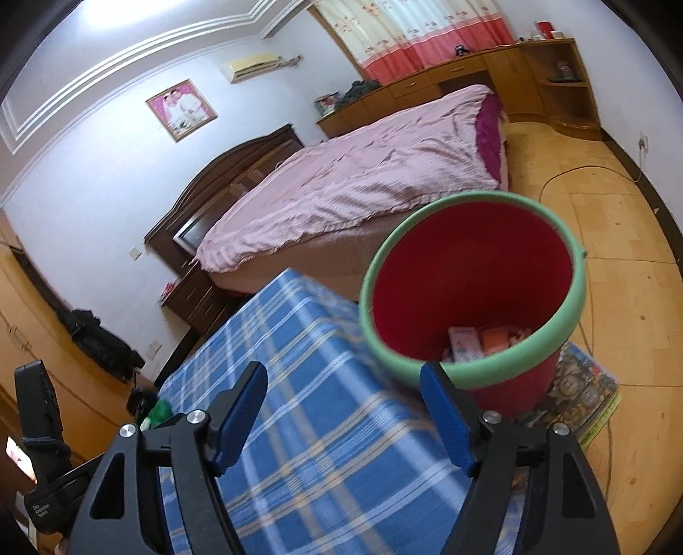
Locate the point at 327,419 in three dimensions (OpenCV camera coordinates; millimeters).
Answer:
(-14, 114, 226)

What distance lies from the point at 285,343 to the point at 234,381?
4.17 inches

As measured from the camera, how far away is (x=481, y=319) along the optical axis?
0.393 metres

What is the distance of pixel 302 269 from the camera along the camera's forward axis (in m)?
1.047

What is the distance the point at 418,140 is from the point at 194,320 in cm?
187.5

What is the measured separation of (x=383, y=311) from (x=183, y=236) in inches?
85.72

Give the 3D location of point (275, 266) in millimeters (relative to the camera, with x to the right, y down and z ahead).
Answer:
(-303, -136, 1156)

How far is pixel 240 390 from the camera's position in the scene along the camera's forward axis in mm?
91

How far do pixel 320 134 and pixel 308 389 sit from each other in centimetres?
359.1

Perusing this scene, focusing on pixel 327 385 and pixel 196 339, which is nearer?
pixel 327 385

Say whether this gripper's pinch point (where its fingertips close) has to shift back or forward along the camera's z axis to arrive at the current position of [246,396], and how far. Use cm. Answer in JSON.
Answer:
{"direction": "back", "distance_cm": 3.7}

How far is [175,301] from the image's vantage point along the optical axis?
5.480ft

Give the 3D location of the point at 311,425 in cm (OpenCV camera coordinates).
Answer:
(-3.0, 12.4, 23.1)

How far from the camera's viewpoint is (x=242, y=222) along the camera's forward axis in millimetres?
1689

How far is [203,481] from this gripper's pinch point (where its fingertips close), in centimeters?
9.0

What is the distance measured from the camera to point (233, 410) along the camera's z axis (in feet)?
0.267

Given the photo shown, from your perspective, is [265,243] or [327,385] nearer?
[327,385]

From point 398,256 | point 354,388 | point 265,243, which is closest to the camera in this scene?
point 354,388

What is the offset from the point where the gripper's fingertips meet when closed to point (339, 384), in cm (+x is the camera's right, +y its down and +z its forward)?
(-0.5, 4.9, 11.9)

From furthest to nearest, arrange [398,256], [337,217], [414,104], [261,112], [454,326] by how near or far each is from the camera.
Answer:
[261,112] > [414,104] > [337,217] > [454,326] > [398,256]

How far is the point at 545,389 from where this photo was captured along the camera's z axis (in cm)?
25.7

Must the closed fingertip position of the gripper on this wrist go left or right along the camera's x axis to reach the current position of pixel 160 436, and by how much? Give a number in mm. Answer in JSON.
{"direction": "left", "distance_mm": 64}

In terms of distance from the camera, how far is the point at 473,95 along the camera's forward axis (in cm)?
106.6

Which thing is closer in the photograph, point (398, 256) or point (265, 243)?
point (398, 256)

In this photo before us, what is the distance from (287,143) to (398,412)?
122.40 inches

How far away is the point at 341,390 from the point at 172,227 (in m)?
2.306

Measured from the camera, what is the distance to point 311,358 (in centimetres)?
29.6
